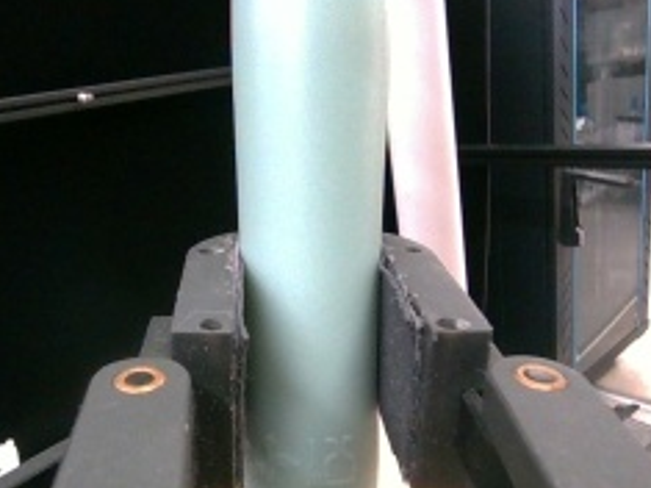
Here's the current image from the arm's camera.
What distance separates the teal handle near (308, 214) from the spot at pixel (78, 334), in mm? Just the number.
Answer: 1197
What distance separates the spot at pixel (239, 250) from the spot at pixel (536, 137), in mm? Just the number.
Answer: 1435
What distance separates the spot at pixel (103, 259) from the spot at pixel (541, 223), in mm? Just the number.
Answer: 1013
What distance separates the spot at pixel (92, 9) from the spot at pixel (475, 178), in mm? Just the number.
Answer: 883
